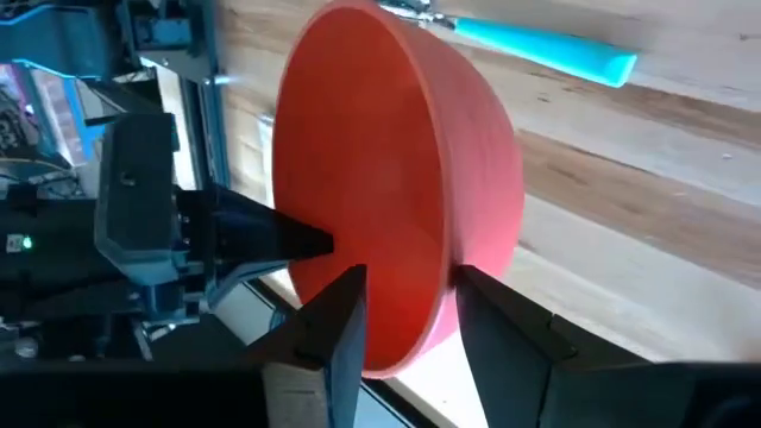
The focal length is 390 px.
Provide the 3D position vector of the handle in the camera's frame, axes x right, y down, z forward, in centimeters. (11.4, -8.9, 21.3)
